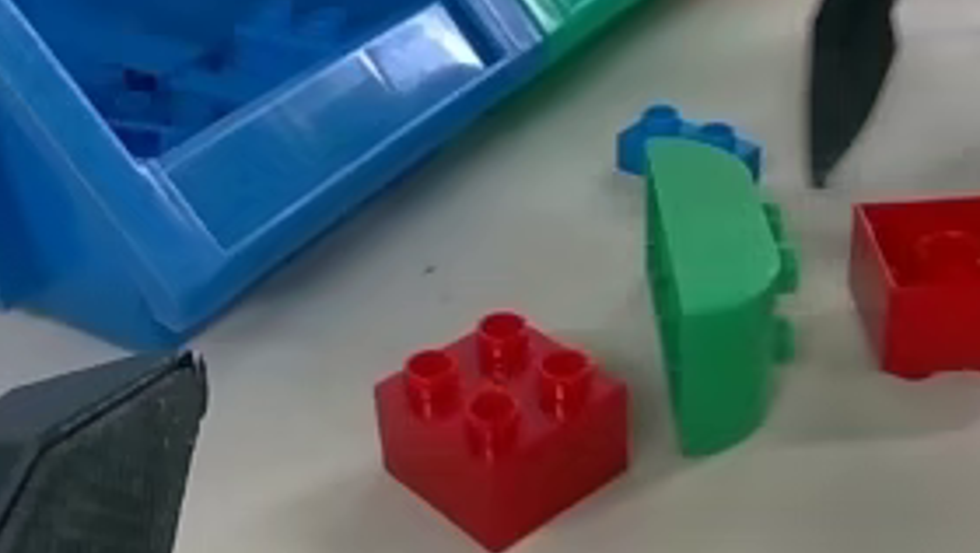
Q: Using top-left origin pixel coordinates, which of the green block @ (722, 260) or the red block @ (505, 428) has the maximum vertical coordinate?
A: The red block.
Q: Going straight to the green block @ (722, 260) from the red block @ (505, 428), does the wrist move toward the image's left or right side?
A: Right.
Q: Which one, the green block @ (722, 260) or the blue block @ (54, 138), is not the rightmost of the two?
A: The blue block.
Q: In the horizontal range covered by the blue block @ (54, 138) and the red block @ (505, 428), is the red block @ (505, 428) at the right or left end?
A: Right.
